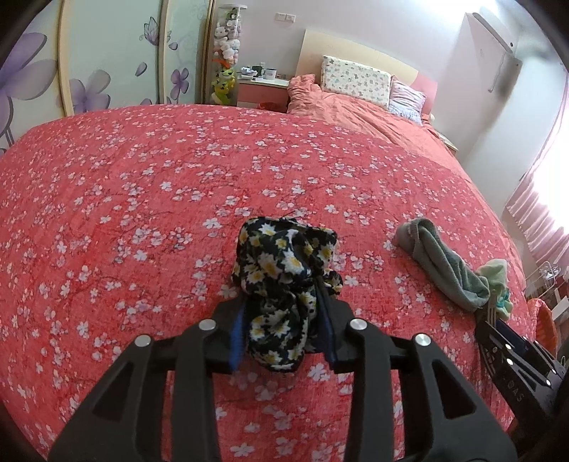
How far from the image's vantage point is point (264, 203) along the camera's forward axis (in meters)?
0.176

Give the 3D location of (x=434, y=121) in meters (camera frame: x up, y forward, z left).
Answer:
(1.283, 1.819, -1.715)

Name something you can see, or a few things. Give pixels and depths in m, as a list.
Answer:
- red flowered bedspread (142, 213): 0.145 m

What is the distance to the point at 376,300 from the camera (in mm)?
140

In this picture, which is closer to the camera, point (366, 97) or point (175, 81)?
point (175, 81)

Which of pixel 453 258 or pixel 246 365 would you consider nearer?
pixel 246 365

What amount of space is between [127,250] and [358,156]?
0.916 feet

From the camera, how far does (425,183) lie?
280 mm

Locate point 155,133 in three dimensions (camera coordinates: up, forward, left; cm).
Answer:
(12.7, 22.2, 16.4)

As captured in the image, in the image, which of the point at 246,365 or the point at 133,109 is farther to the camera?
the point at 133,109

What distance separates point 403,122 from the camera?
1437mm

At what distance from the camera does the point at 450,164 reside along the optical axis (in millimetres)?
1171

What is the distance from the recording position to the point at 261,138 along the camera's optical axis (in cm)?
24.8

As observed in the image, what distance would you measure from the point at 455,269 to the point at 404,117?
2.007 metres

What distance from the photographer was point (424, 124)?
5.278 ft

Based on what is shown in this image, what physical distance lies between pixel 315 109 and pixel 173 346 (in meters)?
1.272

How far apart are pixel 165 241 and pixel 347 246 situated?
13.4 centimetres

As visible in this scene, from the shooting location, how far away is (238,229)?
0.508ft
